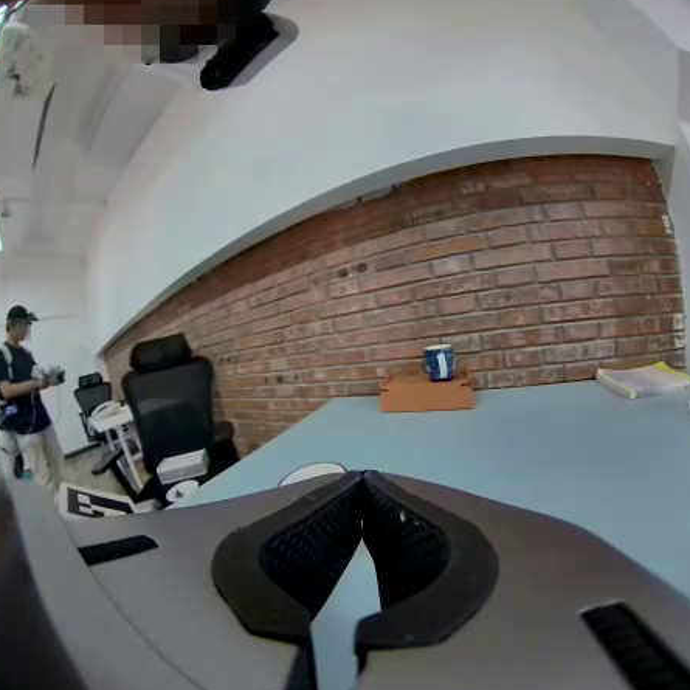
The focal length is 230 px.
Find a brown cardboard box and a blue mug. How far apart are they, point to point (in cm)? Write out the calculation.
Brown cardboard box: pixel (408, 389), depth ≈ 59.5 cm
Blue mug: pixel (439, 357), depth ≈ 55.4 cm
Offset in the image plane ≈ 10.8 cm
Depth offset = 59.5 - 55.4 = 4.1 cm
Distance = √(offset in the image plane² + depth offset²) = √(10.8² + 4.1²) = 11.6 cm
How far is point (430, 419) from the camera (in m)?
0.540
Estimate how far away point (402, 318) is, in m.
0.723
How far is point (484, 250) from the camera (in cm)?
58.9
